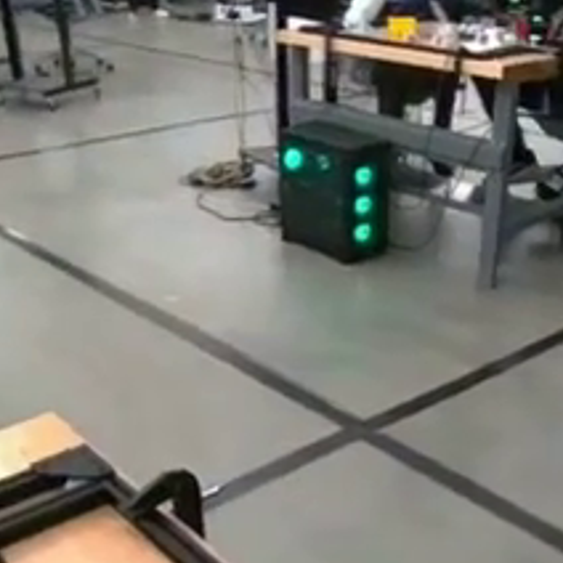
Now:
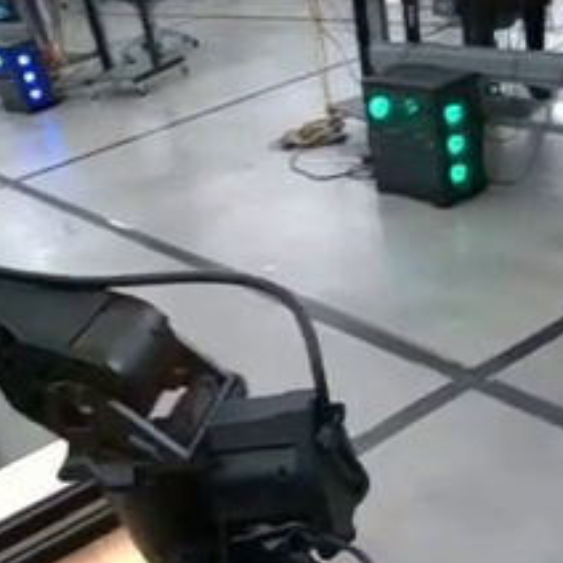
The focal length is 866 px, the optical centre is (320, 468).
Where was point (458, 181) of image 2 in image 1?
[361, 241]
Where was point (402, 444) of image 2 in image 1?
[293, 485]
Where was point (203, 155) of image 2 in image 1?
[108, 178]
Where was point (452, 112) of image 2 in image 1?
[363, 175]
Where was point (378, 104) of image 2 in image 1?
[291, 156]
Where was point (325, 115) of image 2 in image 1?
[236, 158]
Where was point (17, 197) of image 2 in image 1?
out of view
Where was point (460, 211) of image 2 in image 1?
[361, 269]
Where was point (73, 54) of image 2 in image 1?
out of view
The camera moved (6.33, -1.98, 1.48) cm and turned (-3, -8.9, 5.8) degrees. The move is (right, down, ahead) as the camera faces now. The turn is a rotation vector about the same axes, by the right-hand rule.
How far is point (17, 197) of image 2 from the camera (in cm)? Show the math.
Same point in image 1: out of view, so can't triangulate
Depth by eye ≈ 462.5 cm
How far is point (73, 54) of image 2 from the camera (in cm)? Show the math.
Same point in image 1: out of view, so can't triangulate
Depth by eye ≈ 632.4 cm
